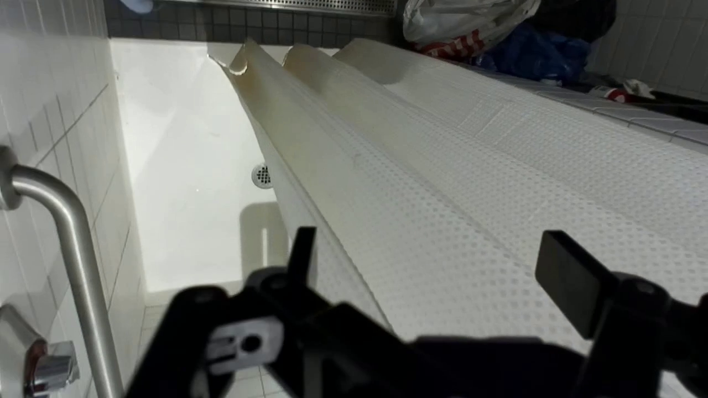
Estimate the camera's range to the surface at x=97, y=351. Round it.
Around 65 centimeters.

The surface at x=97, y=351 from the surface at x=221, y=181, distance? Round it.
I get 94 centimeters.

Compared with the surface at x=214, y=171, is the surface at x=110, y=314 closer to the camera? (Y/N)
Y.

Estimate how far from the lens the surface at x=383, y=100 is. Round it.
70 centimeters, roughly.

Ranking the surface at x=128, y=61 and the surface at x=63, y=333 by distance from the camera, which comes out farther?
Probably the surface at x=128, y=61.

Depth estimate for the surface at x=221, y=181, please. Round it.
I'd estimate 153 centimeters.

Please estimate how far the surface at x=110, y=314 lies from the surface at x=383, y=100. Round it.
That's roughly 84 centimeters.

